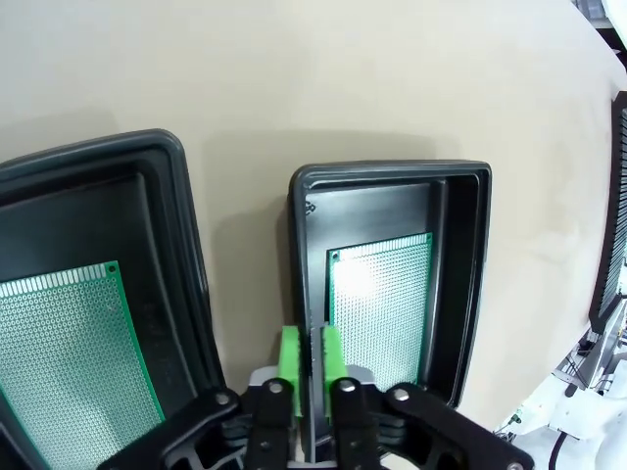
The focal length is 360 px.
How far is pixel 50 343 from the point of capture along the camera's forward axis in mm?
119

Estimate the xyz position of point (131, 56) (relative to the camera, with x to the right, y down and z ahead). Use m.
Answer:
(-0.074, -0.075, 0.117)

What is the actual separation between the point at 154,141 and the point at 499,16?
0.946 feet

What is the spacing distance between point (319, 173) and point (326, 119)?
55 millimetres

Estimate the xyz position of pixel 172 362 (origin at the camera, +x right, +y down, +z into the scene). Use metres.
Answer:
(-0.067, 0.058, 0.151)

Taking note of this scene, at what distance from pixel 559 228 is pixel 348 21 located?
1.165 ft

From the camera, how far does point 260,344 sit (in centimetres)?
17.7

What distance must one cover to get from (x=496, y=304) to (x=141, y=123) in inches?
12.44

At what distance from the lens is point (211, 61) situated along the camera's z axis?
134 mm

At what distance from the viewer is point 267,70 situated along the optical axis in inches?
5.82

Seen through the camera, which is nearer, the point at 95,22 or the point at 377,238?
the point at 95,22

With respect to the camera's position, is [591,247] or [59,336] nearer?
[59,336]

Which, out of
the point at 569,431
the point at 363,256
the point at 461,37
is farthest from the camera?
the point at 569,431

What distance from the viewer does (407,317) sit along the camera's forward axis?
205 mm

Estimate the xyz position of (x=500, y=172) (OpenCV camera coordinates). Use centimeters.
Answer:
(15.3, -5.4, 25.8)

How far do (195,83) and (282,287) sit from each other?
0.106m

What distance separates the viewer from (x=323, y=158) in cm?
17.3

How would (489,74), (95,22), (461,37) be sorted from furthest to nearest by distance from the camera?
(489,74)
(461,37)
(95,22)

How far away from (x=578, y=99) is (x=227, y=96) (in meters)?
0.445

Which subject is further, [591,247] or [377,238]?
[591,247]

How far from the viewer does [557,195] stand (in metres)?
0.334

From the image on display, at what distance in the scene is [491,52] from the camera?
0.226 m

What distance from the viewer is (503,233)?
277mm
